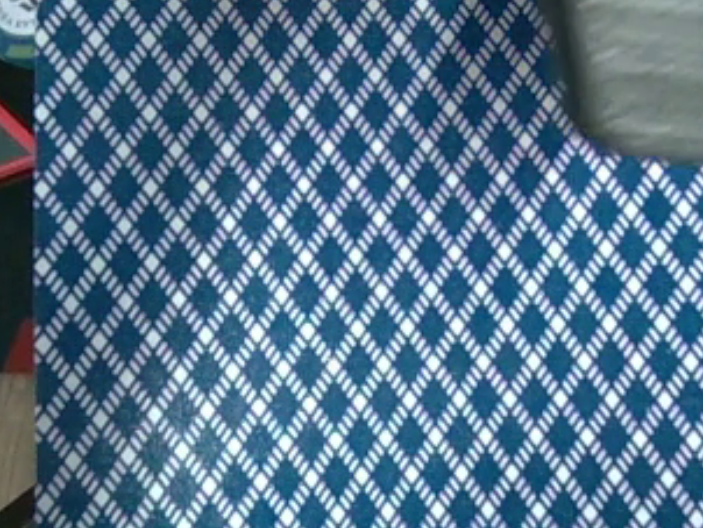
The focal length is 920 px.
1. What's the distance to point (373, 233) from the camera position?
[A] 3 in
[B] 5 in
A
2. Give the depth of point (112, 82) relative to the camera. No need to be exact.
3 in.
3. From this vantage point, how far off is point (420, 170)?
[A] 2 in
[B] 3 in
B
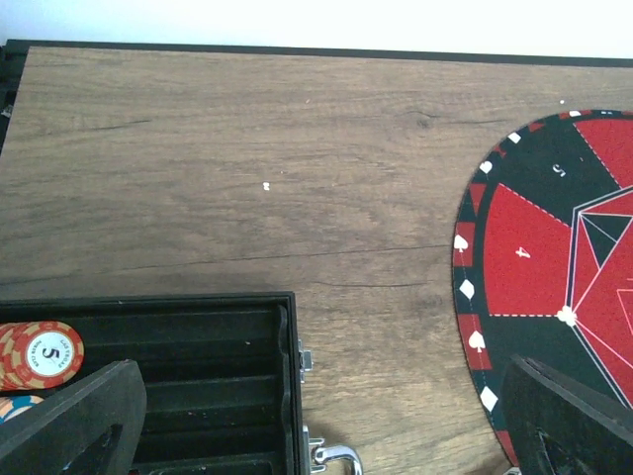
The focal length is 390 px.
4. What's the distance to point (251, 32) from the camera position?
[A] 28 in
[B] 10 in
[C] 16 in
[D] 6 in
C
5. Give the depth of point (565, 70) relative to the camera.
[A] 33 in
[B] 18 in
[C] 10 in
B
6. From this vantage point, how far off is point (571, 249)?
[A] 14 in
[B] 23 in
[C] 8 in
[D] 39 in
A
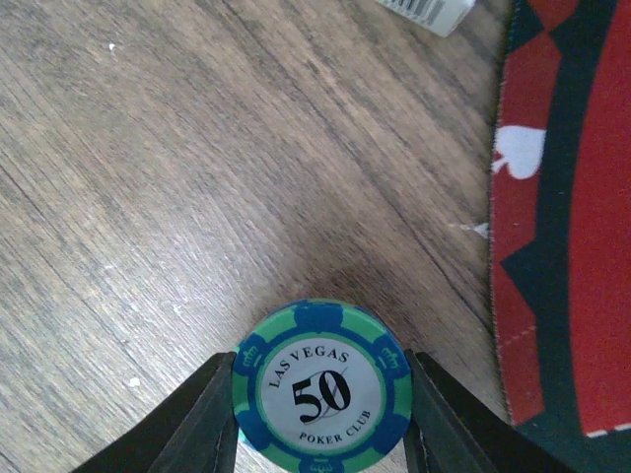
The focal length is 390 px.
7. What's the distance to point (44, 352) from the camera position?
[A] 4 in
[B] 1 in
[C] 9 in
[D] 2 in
A
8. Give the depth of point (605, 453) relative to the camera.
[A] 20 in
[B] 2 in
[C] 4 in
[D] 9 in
C
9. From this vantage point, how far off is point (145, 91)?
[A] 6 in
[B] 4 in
B
